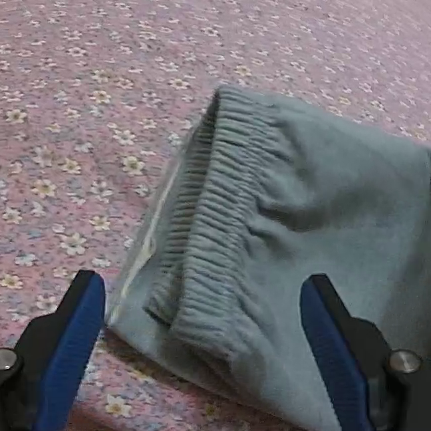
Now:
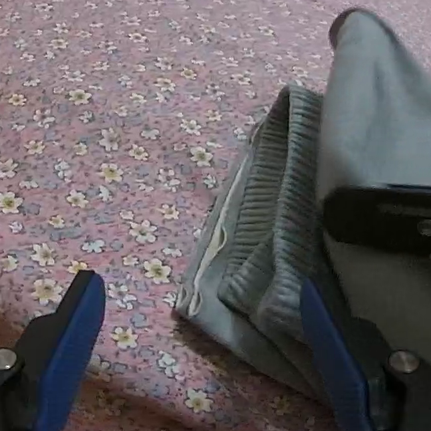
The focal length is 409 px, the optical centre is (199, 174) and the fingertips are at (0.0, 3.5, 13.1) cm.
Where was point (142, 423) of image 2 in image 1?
[78, 426]
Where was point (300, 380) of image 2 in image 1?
[227, 388]
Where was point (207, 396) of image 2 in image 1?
[126, 402]
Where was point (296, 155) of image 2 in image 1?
[217, 165]
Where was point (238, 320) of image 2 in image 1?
[162, 329]
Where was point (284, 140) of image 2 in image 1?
[210, 146]
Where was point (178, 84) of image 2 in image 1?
[114, 95]
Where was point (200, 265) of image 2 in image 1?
[129, 274]
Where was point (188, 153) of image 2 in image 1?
[120, 163]
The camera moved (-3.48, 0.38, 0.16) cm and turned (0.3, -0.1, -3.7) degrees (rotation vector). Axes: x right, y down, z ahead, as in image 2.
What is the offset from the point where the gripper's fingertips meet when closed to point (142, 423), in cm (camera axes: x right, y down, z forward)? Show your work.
Same point in image 1: (78, 426)
Lens distortion: too large to triangulate
Estimated depth: about 14.0 cm
Right of the camera: about -2.3 cm
Down from the camera: about 9.9 cm
From the fingertips = (right, down, depth) - fingertips = (-2.3, 9.9, 14.0) - (0.0, 3.5, 13.1) = (-2.3, 6.4, 0.9) cm
If I closed now, would that point be between the fingertips? no
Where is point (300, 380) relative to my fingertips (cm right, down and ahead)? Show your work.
Same point in image 1: (227, 388)
Lens distortion: too large to triangulate
Estimated depth: about 14.6 cm
Right of the camera: about 4.1 cm
Down from the camera: about 8.3 cm
From the fingertips = (right, down, depth) - fingertips = (4.1, 8.3, 14.6) - (0.0, 3.5, 13.1) = (4.1, 4.8, 1.5) cm
If I closed now, would that point be between the fingertips? no
